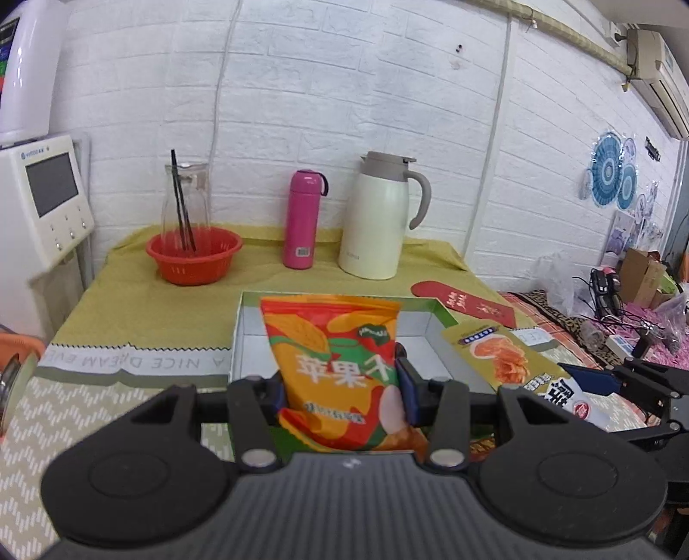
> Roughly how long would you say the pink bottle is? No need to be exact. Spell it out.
twenty centimetres
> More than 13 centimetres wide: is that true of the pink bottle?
no
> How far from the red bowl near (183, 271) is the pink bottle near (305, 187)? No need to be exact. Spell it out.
twenty-seven centimetres
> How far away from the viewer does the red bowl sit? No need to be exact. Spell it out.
forty-eight centimetres
